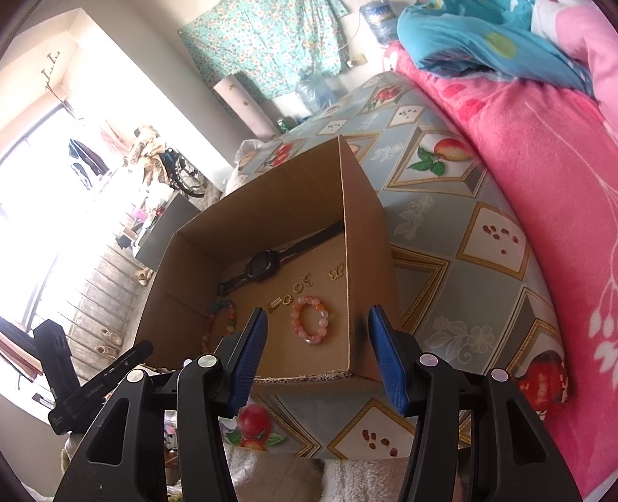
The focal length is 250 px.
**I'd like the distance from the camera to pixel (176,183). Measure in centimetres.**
I'd estimate 196.9 cm.

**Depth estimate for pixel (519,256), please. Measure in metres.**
Its depth is about 0.165 m.

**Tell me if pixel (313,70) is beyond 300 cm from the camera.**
no

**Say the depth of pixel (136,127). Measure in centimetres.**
184.9 cm, roughly.

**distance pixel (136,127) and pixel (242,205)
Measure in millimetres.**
My estimate is 2573 mm.

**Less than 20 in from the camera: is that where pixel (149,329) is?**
yes

